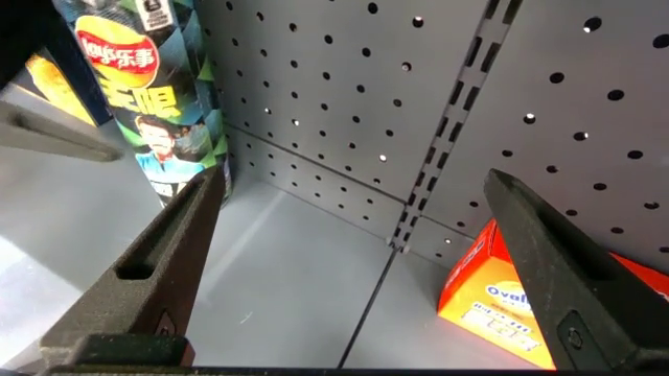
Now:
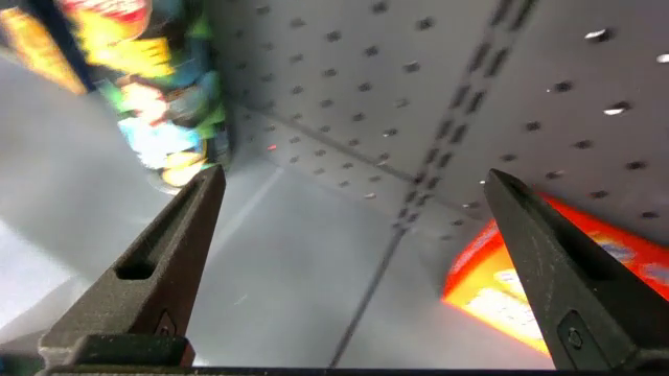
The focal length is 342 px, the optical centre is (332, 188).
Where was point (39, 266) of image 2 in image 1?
[56, 293]
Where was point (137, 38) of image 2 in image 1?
[148, 86]
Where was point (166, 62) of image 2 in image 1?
[174, 105]
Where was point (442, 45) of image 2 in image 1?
[423, 83]
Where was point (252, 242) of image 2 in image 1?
[255, 264]
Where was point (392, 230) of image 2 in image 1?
[387, 248]
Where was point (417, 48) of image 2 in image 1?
[401, 85]
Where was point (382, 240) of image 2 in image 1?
[378, 258]
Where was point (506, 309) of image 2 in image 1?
[495, 322]
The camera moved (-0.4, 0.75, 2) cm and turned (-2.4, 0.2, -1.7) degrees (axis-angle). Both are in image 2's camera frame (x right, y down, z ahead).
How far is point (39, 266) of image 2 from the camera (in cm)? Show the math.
In image 1: (56, 293)
Lens distortion: small
Without the rotation = (56, 293) rotated by (2.4, -0.2, 1.7) degrees = (54, 270)
Parallax in x = 54 - 39 = 15 px
Pixels from centre = 54 - 332 = -278 px
Depth = (focal length · move right - pixels from centre · move ahead) / parallax = (342 · (-0.4) - (-278) · 2) / 15 = (-136.8 - (-556)) / 15 = 419.2 / 15 = 27.9 cm
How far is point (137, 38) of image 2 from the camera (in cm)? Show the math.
In image 1: (148, 86)
Lens distortion: small
Without the rotation = (148, 86) rotated by (2.4, -0.2, 1.7) degrees = (147, 64)
Parallax in y = 64 - 38 = 26 px
Pixels from centre = 64 - 188 = -124 px
Depth = (focal length · move down - pixels from centre · move ahead) / parallax = (342 · 0.75 - (-124) · 2) / 26 = (256.5 - (-248)) / 26 = 504.5 / 26 = 19.4 cm
